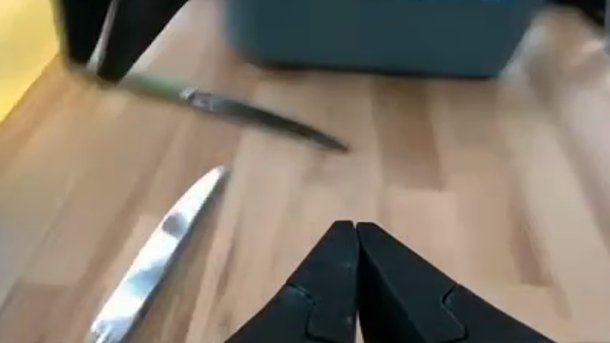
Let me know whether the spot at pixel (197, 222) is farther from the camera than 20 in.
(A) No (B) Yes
A
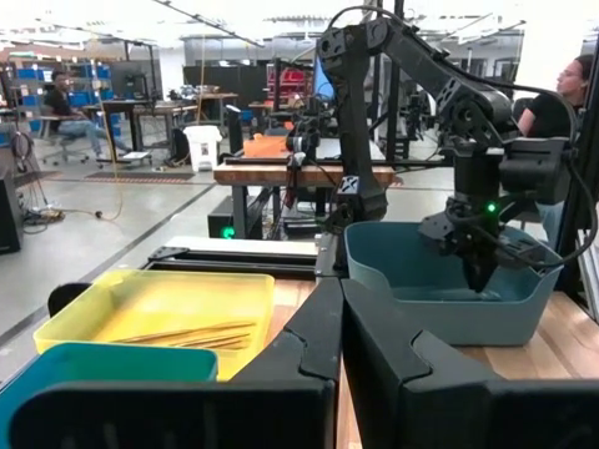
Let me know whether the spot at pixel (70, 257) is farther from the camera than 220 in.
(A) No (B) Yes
A
